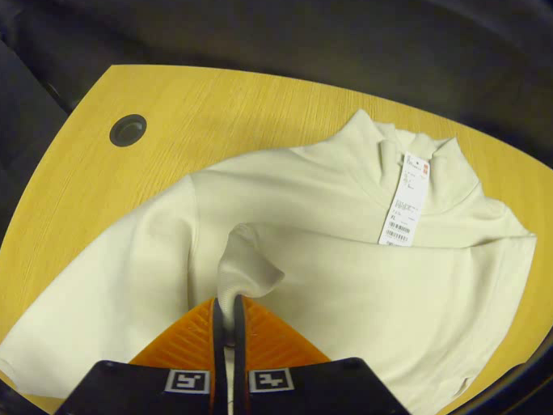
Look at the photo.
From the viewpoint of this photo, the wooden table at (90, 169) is 28.4 centimeters away.
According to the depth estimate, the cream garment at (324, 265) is 23.4 centimeters from the camera.
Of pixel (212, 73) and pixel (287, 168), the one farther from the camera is pixel (212, 73).
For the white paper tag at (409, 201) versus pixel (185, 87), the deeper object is pixel (185, 87).
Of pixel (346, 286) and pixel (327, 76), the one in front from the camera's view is pixel (346, 286).
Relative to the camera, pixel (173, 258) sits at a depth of 21.6 centimeters.
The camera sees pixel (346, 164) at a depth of 27.8 centimeters.
